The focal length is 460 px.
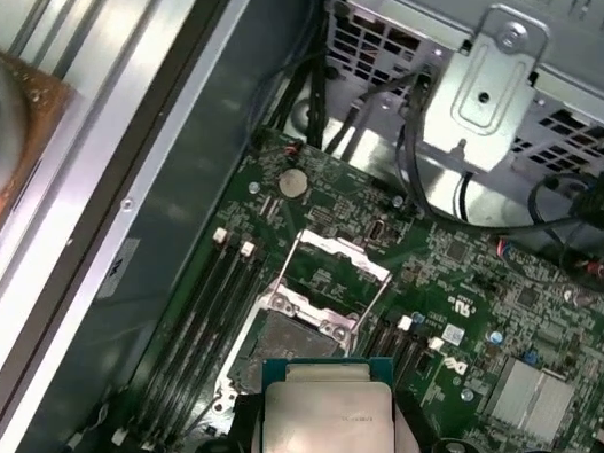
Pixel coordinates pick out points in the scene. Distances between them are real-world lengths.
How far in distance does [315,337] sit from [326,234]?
0.232 feet

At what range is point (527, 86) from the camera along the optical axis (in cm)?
24.2

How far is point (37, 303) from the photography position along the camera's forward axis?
0.542 ft

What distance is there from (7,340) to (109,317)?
0.557 ft

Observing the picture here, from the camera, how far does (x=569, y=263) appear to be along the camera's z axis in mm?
313

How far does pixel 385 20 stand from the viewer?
9.80 inches

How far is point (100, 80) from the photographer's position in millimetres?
349

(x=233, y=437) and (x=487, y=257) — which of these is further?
(x=487, y=257)

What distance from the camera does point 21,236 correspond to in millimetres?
340

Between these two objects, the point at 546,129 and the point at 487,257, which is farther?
the point at 487,257

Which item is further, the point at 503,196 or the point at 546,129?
the point at 503,196

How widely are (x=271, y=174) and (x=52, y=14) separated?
21.9 cm

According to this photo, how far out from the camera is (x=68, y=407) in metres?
0.234

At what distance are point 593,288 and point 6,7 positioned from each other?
483 mm

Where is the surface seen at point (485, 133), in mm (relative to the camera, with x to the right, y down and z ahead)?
(97, -49, 240)

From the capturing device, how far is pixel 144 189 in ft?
0.557

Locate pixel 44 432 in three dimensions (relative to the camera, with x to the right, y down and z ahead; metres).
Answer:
(-0.125, 0.100, 0.217)

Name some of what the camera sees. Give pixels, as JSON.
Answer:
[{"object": "cpu cover", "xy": [339, 254]}]
